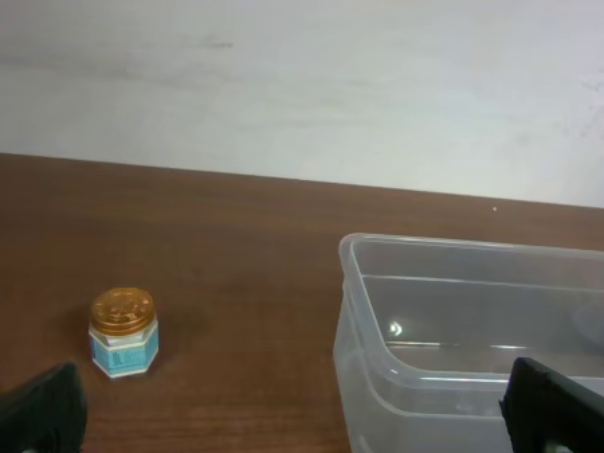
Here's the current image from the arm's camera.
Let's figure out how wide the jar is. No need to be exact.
0.04m
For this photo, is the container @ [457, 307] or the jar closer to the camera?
the jar
